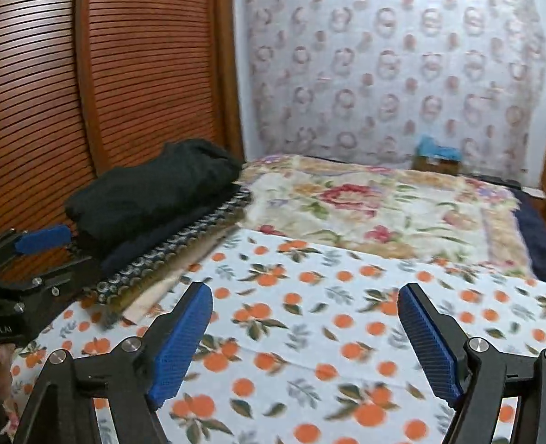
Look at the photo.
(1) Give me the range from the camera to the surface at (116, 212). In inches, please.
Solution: 15.9 in.
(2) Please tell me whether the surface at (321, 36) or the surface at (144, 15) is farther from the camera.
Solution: The surface at (321, 36).
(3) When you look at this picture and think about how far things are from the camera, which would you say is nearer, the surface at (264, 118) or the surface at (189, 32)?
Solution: The surface at (189, 32).
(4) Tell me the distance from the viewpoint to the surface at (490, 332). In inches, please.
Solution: 11.3 in.
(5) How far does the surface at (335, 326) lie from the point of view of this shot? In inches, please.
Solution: 14.2 in.
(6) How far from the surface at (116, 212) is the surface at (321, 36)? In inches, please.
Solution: 74.3 in.
